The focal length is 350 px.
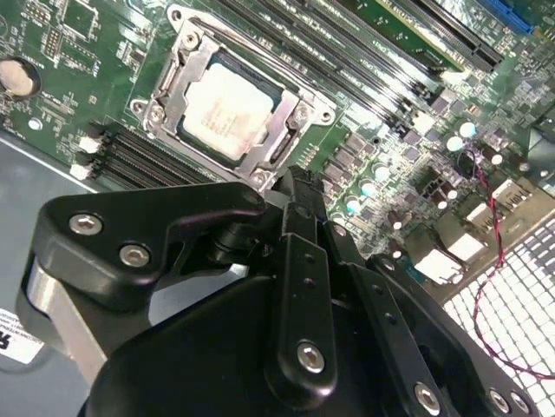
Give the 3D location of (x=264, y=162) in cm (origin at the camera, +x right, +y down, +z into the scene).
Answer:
(-0.7, -2.7, 20.4)

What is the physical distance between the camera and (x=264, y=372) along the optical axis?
2.46 inches

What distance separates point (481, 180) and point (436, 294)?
7.5cm

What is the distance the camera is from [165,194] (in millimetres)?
91

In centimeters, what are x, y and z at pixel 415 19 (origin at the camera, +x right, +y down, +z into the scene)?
(6.7, -9.0, 16.3)

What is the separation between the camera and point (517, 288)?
0.167 metres

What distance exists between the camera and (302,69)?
0.181m

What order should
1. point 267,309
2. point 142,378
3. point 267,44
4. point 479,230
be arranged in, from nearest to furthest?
point 142,378
point 267,309
point 267,44
point 479,230

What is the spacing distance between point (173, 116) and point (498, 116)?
0.179m

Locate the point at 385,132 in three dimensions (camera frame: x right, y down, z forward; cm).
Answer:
(6.2, -4.2, 19.4)

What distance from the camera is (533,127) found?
0.608ft

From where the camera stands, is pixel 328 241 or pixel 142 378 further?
pixel 328 241

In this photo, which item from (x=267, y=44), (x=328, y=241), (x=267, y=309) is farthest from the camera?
(x=267, y=44)

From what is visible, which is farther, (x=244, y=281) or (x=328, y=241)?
(x=328, y=241)

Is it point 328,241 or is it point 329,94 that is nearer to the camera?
point 328,241

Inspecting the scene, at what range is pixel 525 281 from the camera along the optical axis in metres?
0.165

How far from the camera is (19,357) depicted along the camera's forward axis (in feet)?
0.995

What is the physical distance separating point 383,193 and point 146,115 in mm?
149

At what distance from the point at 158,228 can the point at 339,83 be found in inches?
5.49

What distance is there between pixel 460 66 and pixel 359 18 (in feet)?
0.174

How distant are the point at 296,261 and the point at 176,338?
36mm

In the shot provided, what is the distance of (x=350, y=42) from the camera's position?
172 mm

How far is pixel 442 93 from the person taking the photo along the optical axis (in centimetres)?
16.9
